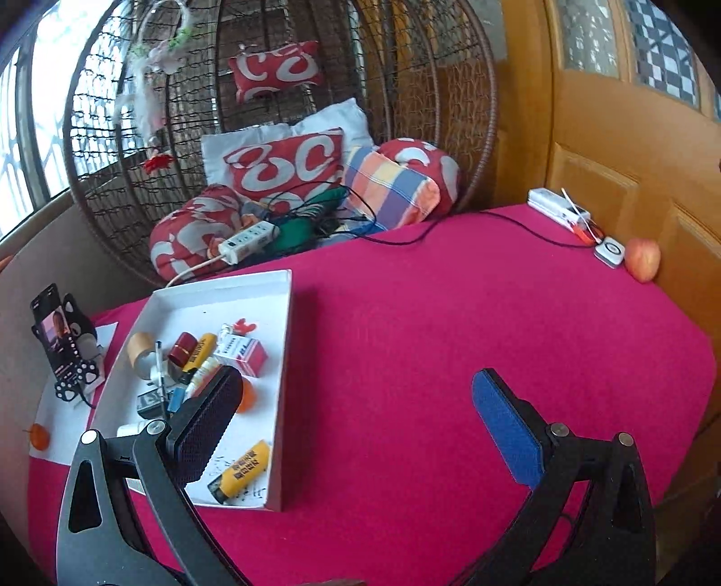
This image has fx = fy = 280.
Which one is more in the foreground, the point at (259, 485) or the point at (426, 121)?
The point at (259, 485) is in front.
Quick one: depth of the point at (403, 258), in millimetres?
Close to 431mm.
depth from camera for the point at (211, 511)
In millimetres, please.
Roughly 171mm from the viewpoint.
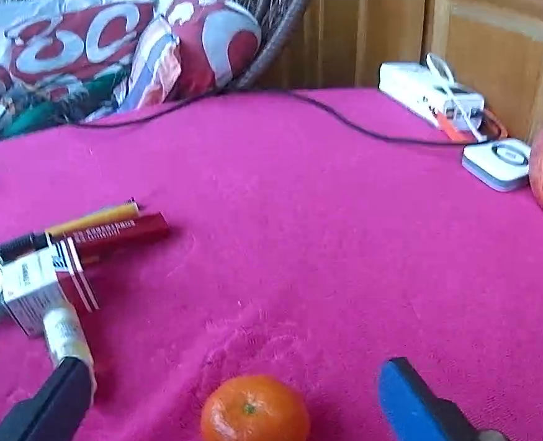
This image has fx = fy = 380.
Which one is more in the foreground, the point at (218, 97) or the point at (212, 301)?
The point at (212, 301) is in front.
Quick one: depth of the point at (362, 412), in millimetres?
Close to 150mm.
depth from camera for the point at (388, 237)
In millimetres, please.
Roughly 247mm from the viewpoint.
